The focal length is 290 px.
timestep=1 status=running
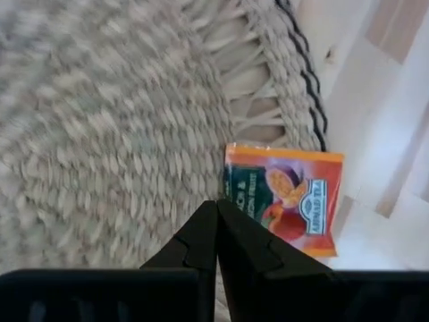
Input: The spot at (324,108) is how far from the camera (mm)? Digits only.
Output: 191
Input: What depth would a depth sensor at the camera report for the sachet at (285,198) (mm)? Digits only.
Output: 169
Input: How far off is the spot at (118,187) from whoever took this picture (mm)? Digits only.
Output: 145
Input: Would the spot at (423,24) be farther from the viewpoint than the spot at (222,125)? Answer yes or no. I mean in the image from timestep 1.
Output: Yes
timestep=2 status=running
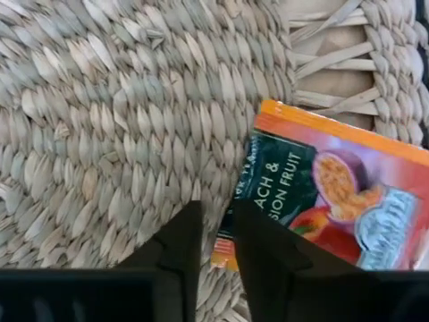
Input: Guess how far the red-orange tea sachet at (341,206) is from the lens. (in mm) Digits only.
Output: 99
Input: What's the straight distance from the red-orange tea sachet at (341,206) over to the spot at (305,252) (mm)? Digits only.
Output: 38
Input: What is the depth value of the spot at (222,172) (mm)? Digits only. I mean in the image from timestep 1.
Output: 164
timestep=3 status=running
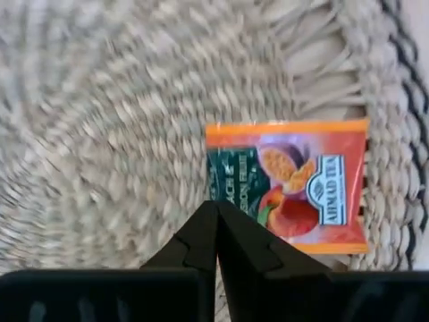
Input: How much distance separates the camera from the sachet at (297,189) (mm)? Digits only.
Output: 136
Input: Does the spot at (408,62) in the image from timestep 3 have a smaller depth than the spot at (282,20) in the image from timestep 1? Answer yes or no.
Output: Yes
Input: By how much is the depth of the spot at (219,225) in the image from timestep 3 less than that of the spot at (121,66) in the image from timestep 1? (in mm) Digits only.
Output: 56
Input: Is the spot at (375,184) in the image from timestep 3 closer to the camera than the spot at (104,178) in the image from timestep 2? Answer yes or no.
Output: No
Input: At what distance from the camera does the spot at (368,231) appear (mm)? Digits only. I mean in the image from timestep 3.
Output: 144
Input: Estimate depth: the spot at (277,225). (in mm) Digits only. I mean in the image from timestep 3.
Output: 134
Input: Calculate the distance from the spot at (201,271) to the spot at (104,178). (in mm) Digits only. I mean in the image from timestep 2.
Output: 45
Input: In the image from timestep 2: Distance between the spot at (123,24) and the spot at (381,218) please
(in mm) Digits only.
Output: 103
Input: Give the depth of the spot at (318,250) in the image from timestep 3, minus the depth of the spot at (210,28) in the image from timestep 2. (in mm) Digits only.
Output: 48
